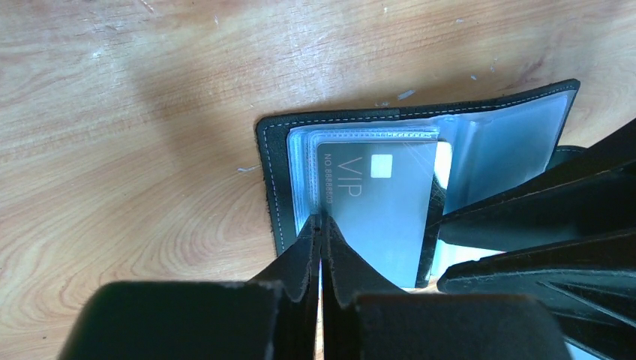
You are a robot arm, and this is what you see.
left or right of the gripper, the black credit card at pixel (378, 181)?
right
